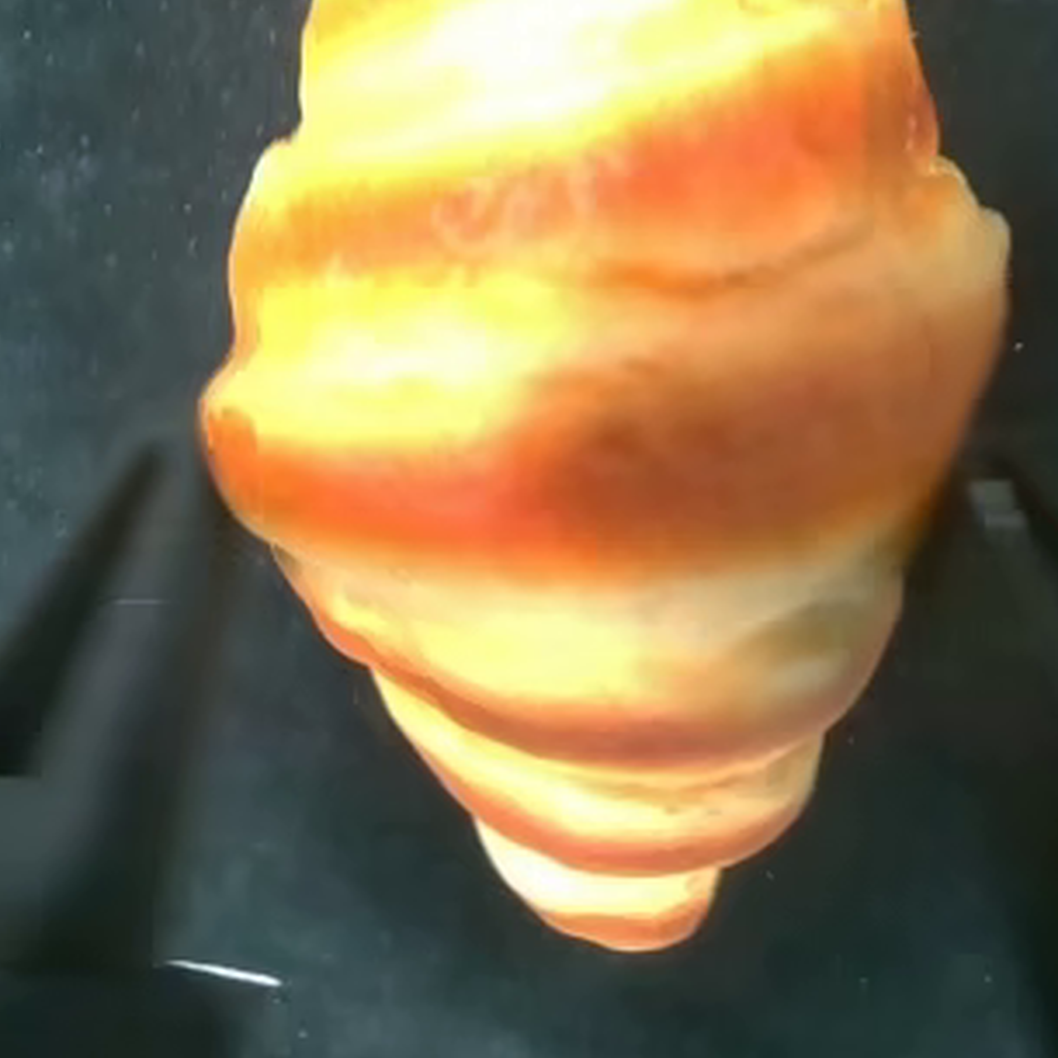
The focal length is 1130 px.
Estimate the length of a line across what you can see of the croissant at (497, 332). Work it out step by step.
Actual size ≈ 6.8 cm
Opposite edges: (231, 252), (949, 468)
Size in the image = √((949 - 231)² + (468 - 252)²) = 750 px
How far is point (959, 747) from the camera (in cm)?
16.4
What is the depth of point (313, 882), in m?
0.18
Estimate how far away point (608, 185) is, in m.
0.09
